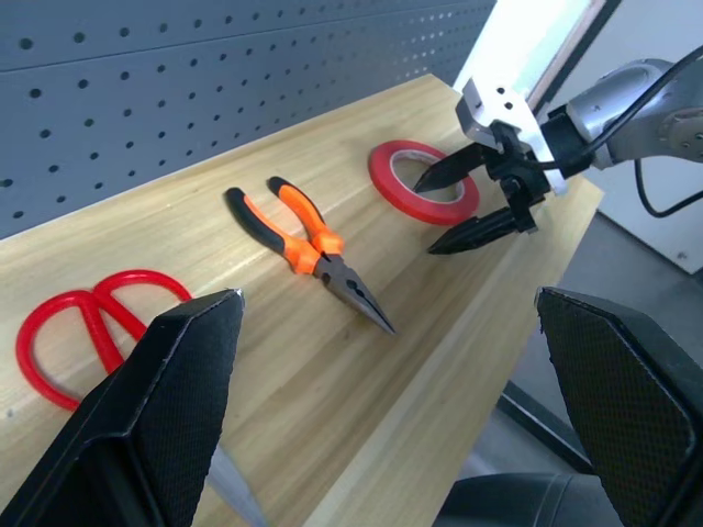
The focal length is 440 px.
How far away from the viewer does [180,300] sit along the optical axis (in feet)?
0.852

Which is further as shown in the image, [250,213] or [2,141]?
[250,213]

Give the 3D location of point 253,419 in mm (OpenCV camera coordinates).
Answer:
(-52, 83, 230)

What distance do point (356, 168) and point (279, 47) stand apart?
0.123 metres

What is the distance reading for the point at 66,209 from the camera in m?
0.271

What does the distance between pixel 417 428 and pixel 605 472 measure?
191 millimetres

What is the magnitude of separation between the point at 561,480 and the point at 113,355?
35.0 cm

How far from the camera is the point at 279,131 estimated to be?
402 millimetres

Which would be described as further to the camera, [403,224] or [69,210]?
[403,224]

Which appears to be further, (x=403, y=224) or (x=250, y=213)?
(x=403, y=224)

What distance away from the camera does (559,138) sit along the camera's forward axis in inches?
13.09

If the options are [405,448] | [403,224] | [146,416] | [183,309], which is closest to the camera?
[146,416]

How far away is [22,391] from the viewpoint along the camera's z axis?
0.667 feet

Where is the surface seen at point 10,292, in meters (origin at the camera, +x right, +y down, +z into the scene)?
(-0.185, 0.015, 0.231)

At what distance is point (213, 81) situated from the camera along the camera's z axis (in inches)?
11.74

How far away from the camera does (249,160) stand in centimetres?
36.1

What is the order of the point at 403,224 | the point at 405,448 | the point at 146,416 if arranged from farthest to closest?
the point at 403,224
the point at 405,448
the point at 146,416

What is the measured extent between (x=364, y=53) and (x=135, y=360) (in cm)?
43.4

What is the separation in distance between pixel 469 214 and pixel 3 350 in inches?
13.84

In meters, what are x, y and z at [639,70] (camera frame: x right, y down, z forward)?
(0.214, -0.145, 0.316)

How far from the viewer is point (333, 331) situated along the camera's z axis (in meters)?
0.281

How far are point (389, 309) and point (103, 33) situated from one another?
0.764ft

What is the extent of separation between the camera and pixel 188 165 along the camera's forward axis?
13.15 inches
